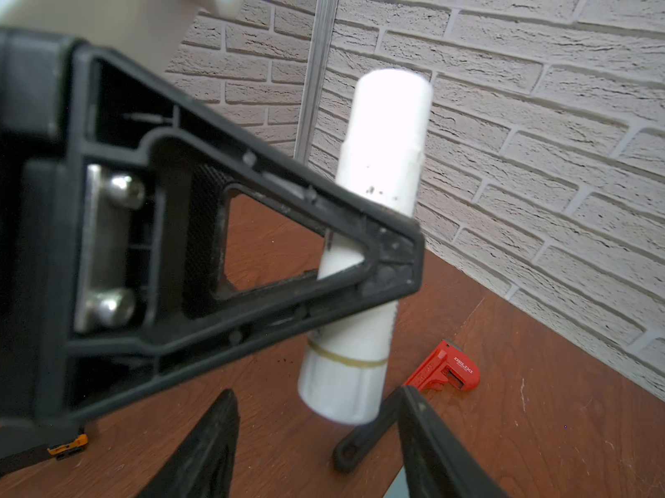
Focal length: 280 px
1. distance camera the surface at [593, 330]
In inches, please.
Its depth is about 19.7 in.
2. How far is the surface at [254, 477] from where the picture was taken? In inches, please.
Depth: 9.5 in.
3. what is distance of the surface at [545, 372] to the camera
In inches, please.
About 16.8 in from the camera.
4. Say the depth of the surface at [242, 58]. In inches, please.
The depth is 22.6 in.
5. I need to know: is the surface at [222, 343] nearer the camera than the surface at [525, 185] is? (Y/N)
Y
